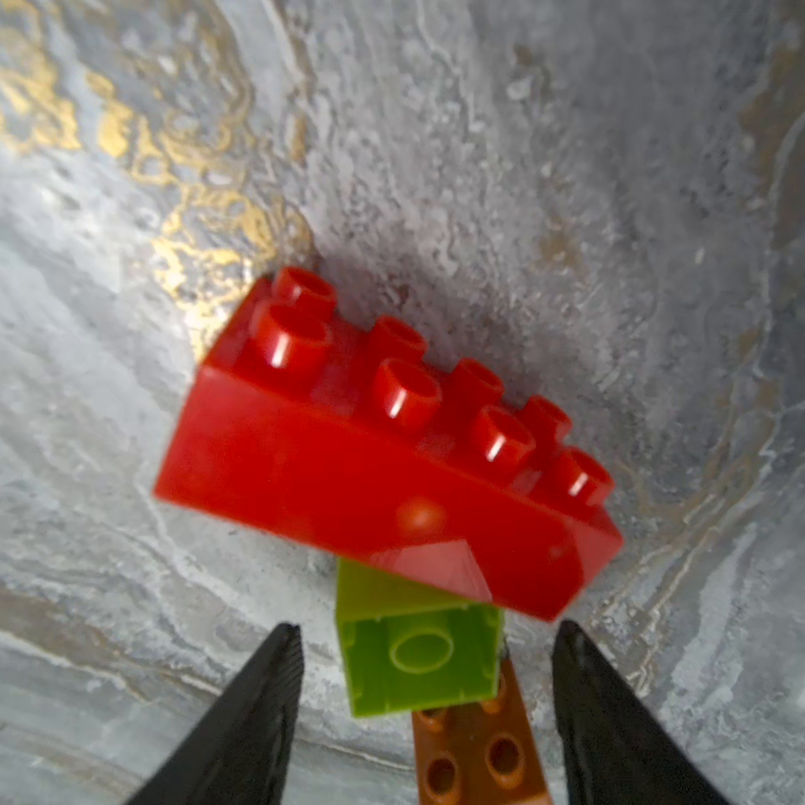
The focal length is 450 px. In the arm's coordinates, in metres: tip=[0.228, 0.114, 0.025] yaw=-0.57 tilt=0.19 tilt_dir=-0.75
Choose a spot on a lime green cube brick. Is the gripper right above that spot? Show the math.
Lime green cube brick: at (420, 638)
Going straight down, the gripper lands at: (433, 651)
Error right in the picture ≈ -0.002 m
Error up in the picture ≈ 0.005 m
Picture right, in the arm's axes = (cos(yaw), sin(yaw)) = (cos(-0.57), sin(-0.57)) = (0.842, -0.540)
Picture up, in the arm's axes = (-sin(yaw), cos(yaw)) = (0.540, 0.842)
Move = error right * picture right + error up * picture up = -0.002 * (0.842, -0.540) + 0.005 * (0.540, 0.842) = (0.001, 0.005) m
Goal = tip + move = (0.228, 0.114) + (0.001, 0.005) = (0.229, 0.119) m
Length of the move = sqrt(0.001^2 + 0.005^2) = 0.005 m
Lined up (within 0.02 m)? 0.005 < 0.02, so yes
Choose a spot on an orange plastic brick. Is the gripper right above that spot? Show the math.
Orange plastic brick: at (473, 742)
Going straight down, the gripper lands at: (433, 651)
Error right in the picture ≈ 0.011 m
Error up in the picture ≈ -0.036 m
Picture right, in the arm's axes = (cos(yaw), sin(yaw)) = (cos(-0.57), sin(-0.57)) = (0.842, -0.540)
Picture up, in the arm's axes = (-sin(yaw), cos(yaw)) = (0.540, 0.842)
Move = error right * picture right + error up * picture up = 0.011 * (0.842, -0.540) + (-0.036) * (0.540, 0.842) = (-0.010, -0.036) m
Goal = tip + move = (0.228, 0.114) + (-0.010, -0.036) = (0.218, 0.078) m
Length of the move = sqrt((-0.010)^2 + (-0.036)^2) = 0.037 m
Lined up (within 0.02 m)? 0.037 >= 0.02, so no
